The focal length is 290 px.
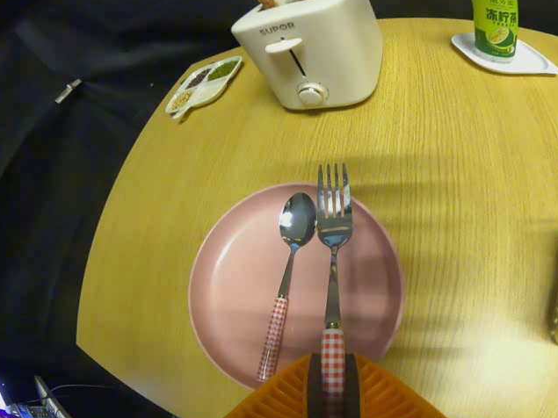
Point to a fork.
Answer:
[334, 227]

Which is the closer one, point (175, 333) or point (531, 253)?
point (531, 253)

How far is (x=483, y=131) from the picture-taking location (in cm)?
24.0

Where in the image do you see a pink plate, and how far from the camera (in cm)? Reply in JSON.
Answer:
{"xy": [233, 289], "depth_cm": 27.4}

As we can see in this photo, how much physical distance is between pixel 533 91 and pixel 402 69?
18.7cm

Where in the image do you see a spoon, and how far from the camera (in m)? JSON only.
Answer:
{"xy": [287, 271], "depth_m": 0.257}

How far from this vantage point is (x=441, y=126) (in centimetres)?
26.7

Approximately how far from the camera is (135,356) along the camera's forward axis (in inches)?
12.31

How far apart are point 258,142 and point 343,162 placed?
0.130 meters

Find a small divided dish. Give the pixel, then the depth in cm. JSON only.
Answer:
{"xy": [204, 84], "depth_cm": 53.8}

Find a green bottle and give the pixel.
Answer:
(494, 12)

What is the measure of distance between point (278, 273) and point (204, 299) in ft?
0.272

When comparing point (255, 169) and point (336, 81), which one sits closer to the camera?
point (336, 81)

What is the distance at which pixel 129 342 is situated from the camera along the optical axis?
1.076 feet

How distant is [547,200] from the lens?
0.584ft

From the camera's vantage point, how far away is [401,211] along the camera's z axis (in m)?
0.243

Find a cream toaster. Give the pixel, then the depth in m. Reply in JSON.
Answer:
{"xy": [312, 43], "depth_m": 0.246}

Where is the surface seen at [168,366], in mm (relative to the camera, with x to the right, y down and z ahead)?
(-147, 207, 282)

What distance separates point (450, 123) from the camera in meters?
0.263

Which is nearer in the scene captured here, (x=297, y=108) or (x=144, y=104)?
(x=297, y=108)

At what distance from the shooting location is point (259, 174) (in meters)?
0.344

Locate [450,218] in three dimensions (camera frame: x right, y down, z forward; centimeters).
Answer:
(14.7, 0.5, 21.9)

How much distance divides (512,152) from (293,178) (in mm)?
238
